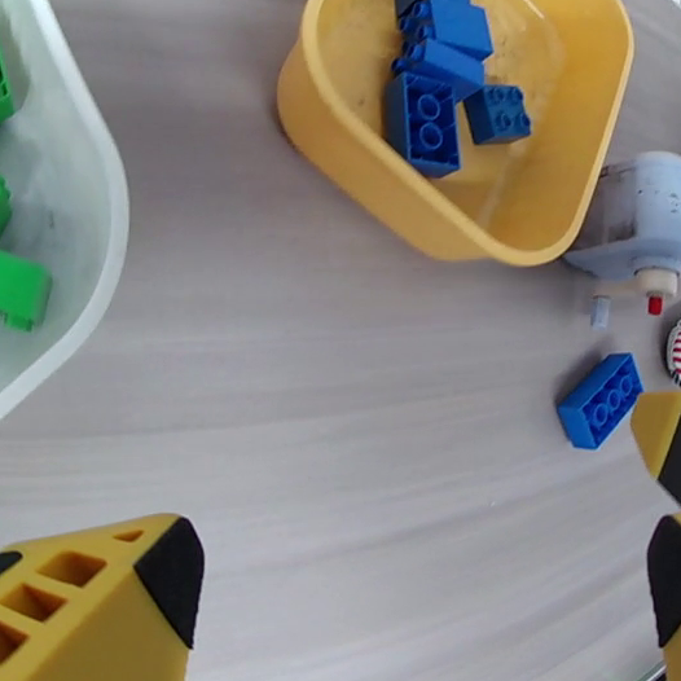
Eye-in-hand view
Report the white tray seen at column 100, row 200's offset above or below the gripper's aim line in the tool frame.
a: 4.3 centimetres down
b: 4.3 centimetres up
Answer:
b
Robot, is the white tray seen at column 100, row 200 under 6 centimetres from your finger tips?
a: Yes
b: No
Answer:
b
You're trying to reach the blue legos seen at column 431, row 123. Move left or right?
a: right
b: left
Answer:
a
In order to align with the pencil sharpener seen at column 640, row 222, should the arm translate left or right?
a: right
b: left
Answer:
a
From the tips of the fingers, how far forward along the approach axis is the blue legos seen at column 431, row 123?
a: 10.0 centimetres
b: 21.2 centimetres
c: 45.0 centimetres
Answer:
b
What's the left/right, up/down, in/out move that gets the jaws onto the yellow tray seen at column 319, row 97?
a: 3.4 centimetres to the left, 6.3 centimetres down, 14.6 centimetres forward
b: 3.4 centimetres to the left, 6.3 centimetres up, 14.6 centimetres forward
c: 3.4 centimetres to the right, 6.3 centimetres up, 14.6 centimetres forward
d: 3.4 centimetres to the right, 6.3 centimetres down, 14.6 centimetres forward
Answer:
b
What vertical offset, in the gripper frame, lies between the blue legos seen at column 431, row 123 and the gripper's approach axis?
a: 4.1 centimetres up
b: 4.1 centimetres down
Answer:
a
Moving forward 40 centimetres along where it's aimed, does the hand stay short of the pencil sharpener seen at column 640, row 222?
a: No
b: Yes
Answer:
a
